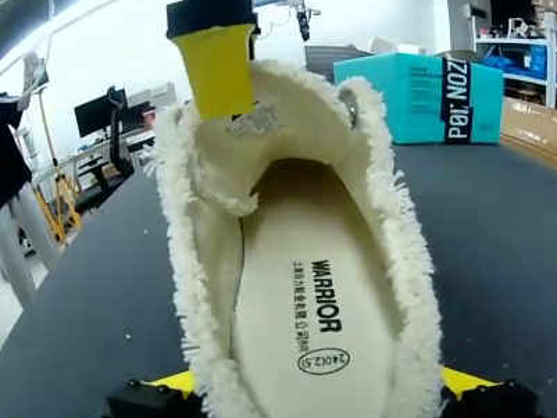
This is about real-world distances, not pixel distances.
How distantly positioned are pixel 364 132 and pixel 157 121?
0.080 meters

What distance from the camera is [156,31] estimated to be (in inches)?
102.11

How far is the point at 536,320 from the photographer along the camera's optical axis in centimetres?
9.9

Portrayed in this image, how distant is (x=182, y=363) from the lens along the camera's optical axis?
12.1cm

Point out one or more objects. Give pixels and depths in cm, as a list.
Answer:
- insole (307, 306): 10.3 cm

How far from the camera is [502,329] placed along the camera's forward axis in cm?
10.2

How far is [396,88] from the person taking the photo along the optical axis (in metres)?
0.375

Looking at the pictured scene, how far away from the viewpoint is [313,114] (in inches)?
4.62

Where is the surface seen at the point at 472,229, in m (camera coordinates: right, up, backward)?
(0.145, -0.011, -0.184)

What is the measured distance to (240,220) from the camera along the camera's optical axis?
0.137 meters

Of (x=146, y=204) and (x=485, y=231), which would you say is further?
(x=146, y=204)

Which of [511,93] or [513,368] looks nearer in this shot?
[513,368]

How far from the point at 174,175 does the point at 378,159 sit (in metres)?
0.069

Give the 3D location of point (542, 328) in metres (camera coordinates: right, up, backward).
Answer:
(0.134, -0.056, -0.094)

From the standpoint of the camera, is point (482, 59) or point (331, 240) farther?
point (482, 59)

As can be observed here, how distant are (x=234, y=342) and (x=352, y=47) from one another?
3205 mm

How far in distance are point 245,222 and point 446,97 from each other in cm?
40.5

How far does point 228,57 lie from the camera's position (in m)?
0.083
